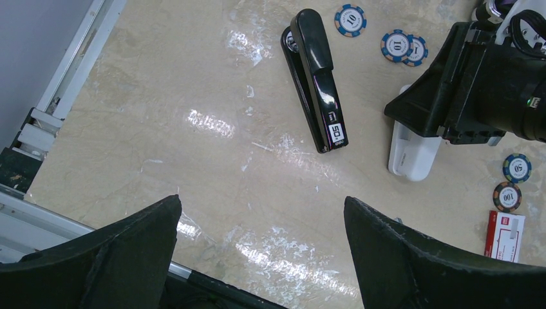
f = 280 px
Is the black stapler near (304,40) left or right of the gripper, and by how much? -> 3.5 cm to the right
If we only count the gripper's forward direction, how far is the black stapler from the fingertips? -> 18.3 cm
